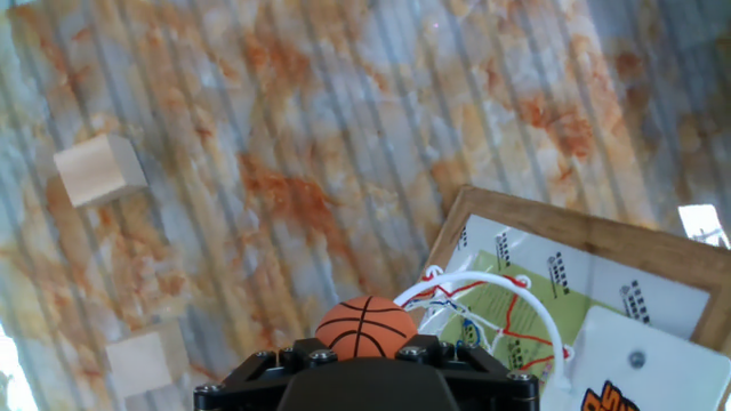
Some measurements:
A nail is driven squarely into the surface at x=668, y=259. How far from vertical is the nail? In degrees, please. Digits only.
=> 72
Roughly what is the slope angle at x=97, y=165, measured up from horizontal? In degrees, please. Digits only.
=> 1
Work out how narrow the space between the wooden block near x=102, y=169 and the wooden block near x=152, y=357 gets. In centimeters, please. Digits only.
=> 14.2
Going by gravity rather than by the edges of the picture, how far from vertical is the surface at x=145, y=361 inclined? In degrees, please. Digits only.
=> 89
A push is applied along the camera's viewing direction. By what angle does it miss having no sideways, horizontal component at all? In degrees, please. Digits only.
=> 1
